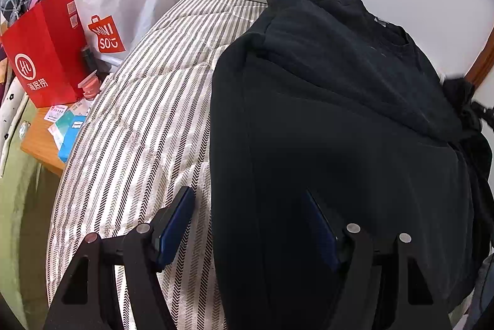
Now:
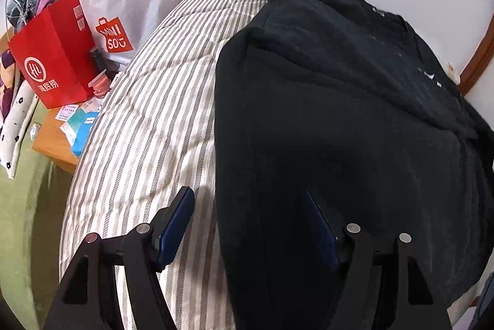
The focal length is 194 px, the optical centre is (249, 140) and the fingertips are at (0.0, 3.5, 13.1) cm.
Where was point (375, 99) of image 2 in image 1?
[374, 115]
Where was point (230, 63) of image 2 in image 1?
[228, 69]
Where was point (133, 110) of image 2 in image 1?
[121, 120]
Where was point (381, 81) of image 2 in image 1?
[381, 92]
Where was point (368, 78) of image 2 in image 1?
[367, 92]
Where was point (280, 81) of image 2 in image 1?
[280, 90]
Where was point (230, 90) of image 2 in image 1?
[228, 96]
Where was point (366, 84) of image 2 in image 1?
[366, 97]
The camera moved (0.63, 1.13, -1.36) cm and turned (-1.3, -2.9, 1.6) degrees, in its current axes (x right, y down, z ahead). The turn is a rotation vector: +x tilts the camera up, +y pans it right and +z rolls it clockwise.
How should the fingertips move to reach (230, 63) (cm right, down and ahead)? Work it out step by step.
In image 1: (228, 69)
Lens distortion: small
Without the rotation = (228, 69) rotated by (1.3, 2.9, -1.6) degrees = (236, 65)
Parallax in x = 236 − 230 = 6 px, too small to triangulate
Depth by eye ≈ 15.9 cm
Right of the camera ≈ -1.6 cm
Down from the camera ≈ -6.7 cm
Offset = (right, down, depth) − fingertips = (-1.6, -6.7, 15.9) − (0.0, 3.5, 13.1) = (-1.6, -10.2, 2.8) cm
Between the fingers? no
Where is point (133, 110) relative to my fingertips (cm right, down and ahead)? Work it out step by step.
In image 1: (121, 120)
Lens distortion: too large to triangulate
Depth by eye ≈ 15.5 cm
Right of the camera ≈ -10.7 cm
Down from the camera ≈ -2.7 cm
Offset = (right, down, depth) − fingertips = (-10.7, -2.7, 15.5) − (0.0, 3.5, 13.1) = (-10.7, -6.2, 2.4) cm
Between the fingers? no
